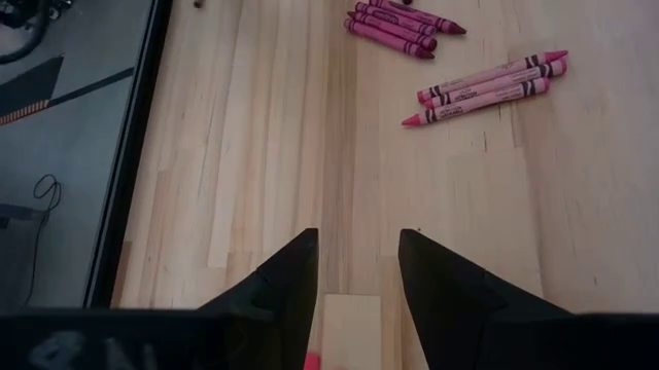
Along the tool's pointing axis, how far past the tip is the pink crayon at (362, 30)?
~211 millimeters
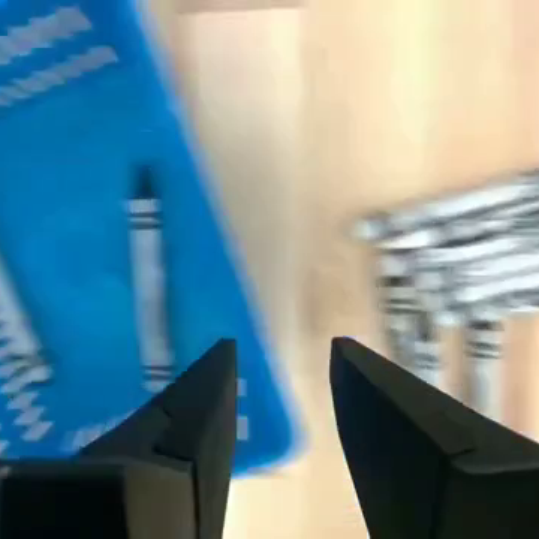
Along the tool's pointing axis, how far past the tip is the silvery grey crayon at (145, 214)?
~85 millimeters
